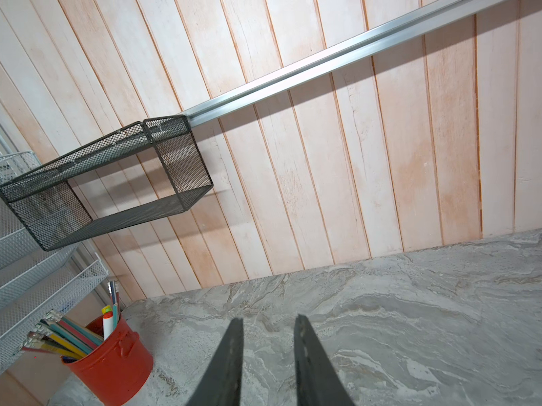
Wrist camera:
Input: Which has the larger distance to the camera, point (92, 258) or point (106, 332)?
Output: point (92, 258)
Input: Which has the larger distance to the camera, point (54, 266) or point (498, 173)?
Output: point (54, 266)
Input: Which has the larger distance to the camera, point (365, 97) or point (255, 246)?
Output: point (255, 246)
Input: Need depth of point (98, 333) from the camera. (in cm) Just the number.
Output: 44.8
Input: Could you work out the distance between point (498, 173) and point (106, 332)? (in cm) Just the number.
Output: 73.6
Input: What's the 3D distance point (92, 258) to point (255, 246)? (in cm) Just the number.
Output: 45.9
